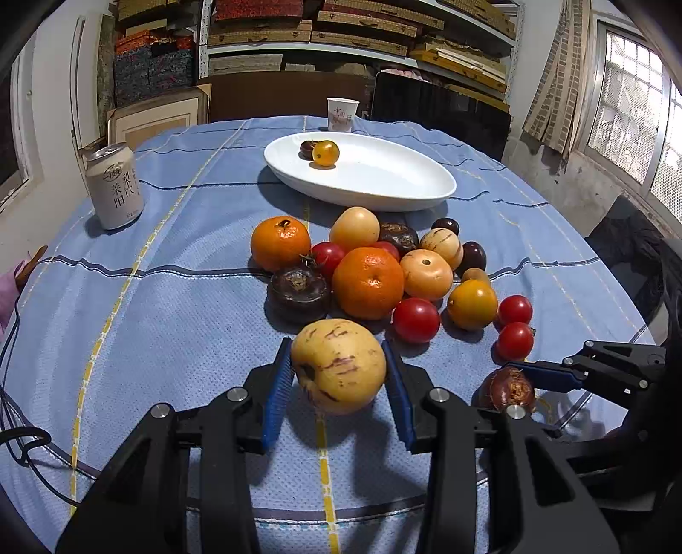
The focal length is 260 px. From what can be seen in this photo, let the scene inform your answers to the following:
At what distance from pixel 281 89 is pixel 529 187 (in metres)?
1.221

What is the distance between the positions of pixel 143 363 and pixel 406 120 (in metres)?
1.516

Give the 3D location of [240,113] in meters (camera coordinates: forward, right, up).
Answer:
(1.086, -0.501, 0.869)

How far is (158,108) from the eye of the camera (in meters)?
0.893

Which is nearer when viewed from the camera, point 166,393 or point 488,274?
point 166,393

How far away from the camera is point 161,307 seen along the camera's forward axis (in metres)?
0.159

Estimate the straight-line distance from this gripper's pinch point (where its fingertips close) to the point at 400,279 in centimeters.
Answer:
6.3

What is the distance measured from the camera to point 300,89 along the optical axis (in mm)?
1086

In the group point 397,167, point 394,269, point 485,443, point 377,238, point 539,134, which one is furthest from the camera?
point 539,134

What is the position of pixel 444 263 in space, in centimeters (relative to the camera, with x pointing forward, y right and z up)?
(19.1, 8.3, 1.4)

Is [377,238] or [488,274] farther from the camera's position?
[488,274]

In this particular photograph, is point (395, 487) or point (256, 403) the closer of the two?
point (256, 403)

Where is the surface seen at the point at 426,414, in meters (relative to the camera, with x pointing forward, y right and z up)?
(0.072, 0.028, -0.042)

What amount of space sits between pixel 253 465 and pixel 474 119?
1.809 m

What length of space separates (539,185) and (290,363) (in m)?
1.857

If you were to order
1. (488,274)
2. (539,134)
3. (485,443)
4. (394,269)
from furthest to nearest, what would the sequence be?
(539,134) > (488,274) > (394,269) > (485,443)

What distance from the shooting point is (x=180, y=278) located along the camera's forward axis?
181mm

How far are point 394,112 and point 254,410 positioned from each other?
1.493 m

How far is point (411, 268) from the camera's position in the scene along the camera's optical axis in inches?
7.29

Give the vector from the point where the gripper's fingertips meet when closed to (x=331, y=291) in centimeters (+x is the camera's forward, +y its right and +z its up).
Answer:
(3.9, -0.4, 2.8)

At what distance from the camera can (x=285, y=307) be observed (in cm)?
15.5

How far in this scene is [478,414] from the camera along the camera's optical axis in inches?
2.75

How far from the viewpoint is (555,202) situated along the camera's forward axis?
1138 mm

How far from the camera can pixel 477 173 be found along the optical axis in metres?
0.457

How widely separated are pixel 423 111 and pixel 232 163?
1292 mm

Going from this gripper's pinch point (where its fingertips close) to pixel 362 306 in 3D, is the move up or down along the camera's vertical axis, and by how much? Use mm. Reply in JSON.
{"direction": "up", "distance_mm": 20}

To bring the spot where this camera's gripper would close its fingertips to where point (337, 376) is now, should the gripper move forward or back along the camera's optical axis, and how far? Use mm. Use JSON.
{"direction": "back", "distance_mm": 40}
